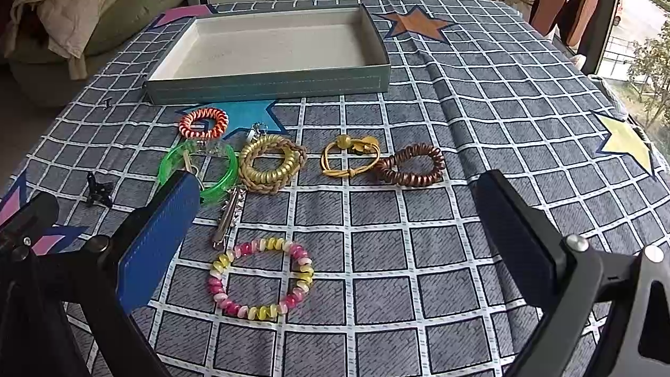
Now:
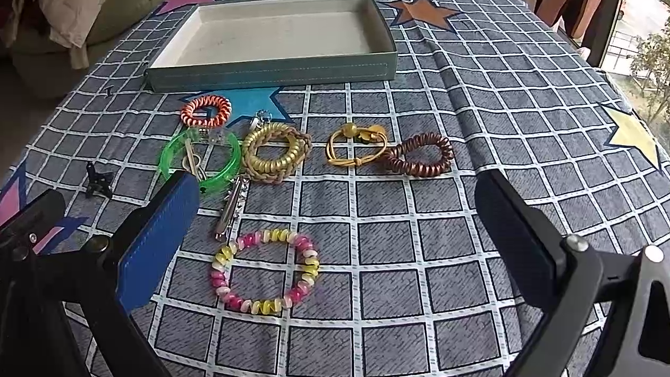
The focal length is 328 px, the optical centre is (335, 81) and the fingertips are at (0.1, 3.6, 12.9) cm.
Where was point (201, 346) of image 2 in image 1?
[199, 351]
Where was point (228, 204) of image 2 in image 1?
[225, 214]
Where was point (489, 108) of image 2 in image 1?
[481, 118]
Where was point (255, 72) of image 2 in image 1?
[251, 85]
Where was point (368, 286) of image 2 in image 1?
[361, 293]
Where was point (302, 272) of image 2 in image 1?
[297, 279]
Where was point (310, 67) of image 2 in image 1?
[305, 80]
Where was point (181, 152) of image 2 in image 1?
[180, 164]
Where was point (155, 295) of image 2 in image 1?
[155, 302]
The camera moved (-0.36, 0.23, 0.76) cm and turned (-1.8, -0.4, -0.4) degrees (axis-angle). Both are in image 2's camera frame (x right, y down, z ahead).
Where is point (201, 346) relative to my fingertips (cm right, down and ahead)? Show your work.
Match in image 1: (199, 351)
Lens distortion: too large to triangulate
Depth ≈ 13.6 cm
Right of the camera ≈ -8.1 cm
Down from the camera ≈ 16.0 cm
From the fingertips = (right, down, depth) − fingertips = (-8.1, 16.0, 13.6) − (0.1, 3.6, 12.9) = (-8.2, 12.4, 0.7) cm
Would the fingertips close on that exact spot? no
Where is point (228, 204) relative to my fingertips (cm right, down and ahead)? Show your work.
Match in image 1: (225, 214)
Lens distortion: too large to triangulate
Depth ≈ 22.5 cm
Right of the camera ≈ -8.0 cm
Down from the camera ≈ 9.3 cm
From the fingertips = (right, down, depth) − fingertips = (-8.0, 9.3, 22.5) − (0.1, 3.6, 12.9) = (-8.1, 5.7, 9.6) cm
Would the fingertips close on that exact spot? no
